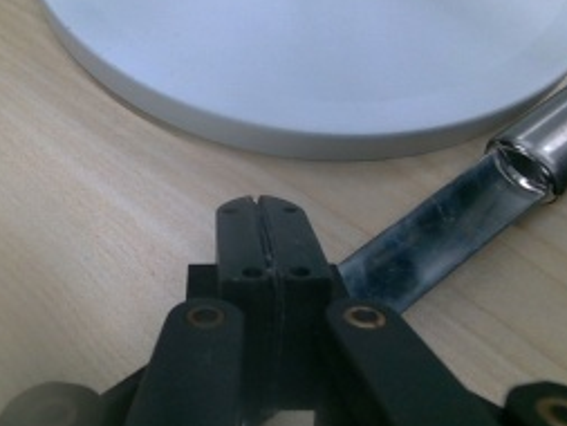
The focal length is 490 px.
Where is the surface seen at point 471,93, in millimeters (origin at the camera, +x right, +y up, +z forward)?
(49, 32, 137)

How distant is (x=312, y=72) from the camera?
135mm

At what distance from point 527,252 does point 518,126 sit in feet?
0.104

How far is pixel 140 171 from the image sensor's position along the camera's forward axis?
0.420 feet

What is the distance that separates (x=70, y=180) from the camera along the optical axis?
124 millimetres

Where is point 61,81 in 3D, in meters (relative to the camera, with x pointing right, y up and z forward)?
(-0.066, 0.039, 0.137)

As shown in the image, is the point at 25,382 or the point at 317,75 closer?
the point at 25,382

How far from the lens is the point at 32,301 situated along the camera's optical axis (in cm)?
11.0

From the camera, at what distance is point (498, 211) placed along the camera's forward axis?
0.121m

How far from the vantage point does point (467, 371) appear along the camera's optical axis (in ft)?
0.386

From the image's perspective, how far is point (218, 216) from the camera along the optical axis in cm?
9.5

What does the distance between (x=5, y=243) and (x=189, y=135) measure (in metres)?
0.056

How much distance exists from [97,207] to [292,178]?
0.052 m

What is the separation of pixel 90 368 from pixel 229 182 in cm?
5.8

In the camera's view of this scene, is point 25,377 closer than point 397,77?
Yes

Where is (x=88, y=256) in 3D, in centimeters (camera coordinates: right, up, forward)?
(-4.9, -1.1, 11.7)

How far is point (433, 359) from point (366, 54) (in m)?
0.097

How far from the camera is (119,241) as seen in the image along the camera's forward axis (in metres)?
0.119

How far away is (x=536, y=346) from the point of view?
0.401ft

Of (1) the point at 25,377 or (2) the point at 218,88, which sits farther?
(2) the point at 218,88

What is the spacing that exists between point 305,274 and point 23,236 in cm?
7.8
